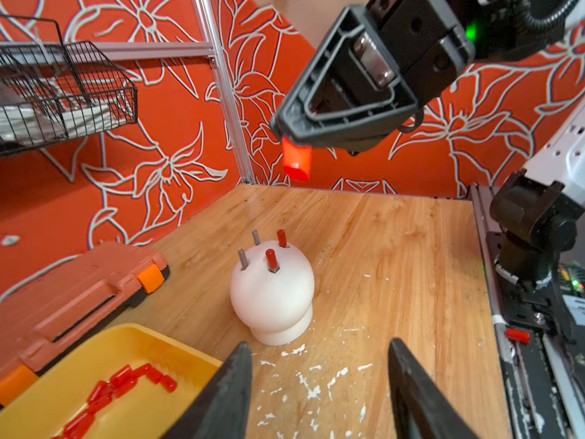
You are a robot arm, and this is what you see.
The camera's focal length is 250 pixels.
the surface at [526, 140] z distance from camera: 51.1 cm
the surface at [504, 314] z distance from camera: 31.3 cm
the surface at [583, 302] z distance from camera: 30.1 cm
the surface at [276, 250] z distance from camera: 33.8 cm
